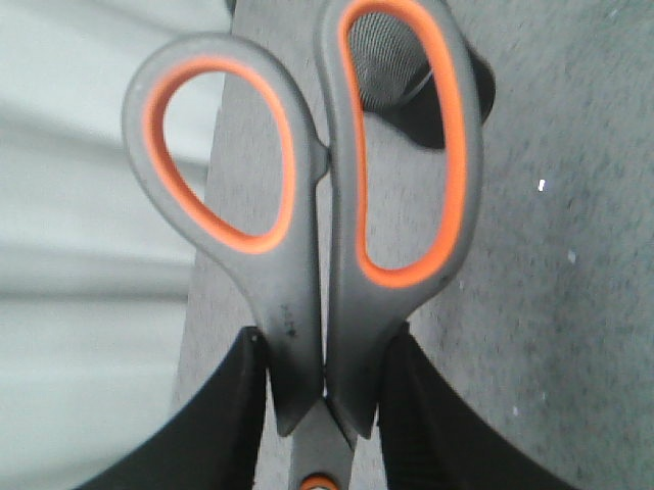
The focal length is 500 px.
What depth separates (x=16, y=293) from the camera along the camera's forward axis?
43.0cm

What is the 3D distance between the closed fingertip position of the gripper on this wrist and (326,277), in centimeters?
18.7

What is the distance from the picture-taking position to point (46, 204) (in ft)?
1.406

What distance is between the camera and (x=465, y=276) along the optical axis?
0.374 metres

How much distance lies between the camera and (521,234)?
35.6cm

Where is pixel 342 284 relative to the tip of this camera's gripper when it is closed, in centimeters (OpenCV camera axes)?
(0.3, -2.1, -1.5)

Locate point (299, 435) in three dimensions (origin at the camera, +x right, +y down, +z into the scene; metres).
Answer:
(-0.006, 0.046, 0.110)

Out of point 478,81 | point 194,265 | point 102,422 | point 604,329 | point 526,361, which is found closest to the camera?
point 604,329

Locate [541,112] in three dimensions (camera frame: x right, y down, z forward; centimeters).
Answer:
(15.3, -8.0, 36.4)

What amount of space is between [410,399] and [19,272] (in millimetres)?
449

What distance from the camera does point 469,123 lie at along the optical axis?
0.102m

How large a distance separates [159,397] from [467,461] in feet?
1.732

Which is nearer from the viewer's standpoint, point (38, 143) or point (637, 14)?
point (637, 14)

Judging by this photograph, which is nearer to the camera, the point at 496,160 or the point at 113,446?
the point at 496,160

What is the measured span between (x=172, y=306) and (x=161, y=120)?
1.546ft

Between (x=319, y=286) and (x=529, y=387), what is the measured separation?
0.281m

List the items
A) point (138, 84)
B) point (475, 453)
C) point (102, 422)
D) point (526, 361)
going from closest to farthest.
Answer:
point (475, 453) < point (138, 84) < point (526, 361) < point (102, 422)

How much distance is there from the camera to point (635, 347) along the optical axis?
0.994 ft

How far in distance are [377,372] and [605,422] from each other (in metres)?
0.267

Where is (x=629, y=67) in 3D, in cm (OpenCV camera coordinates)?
(19.9, -10.4, 33.5)

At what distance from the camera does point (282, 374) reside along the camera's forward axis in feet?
0.344

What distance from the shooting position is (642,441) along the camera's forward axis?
0.291m

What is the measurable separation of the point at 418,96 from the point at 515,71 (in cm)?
11.1

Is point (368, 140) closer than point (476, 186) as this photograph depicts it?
No

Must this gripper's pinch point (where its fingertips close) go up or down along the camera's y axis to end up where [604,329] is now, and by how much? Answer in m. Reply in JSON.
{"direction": "down", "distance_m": 0.032}

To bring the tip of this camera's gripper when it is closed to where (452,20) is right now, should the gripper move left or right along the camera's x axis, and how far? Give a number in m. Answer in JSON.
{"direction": "right", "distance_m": 0.025}

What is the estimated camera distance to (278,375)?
4.12 inches
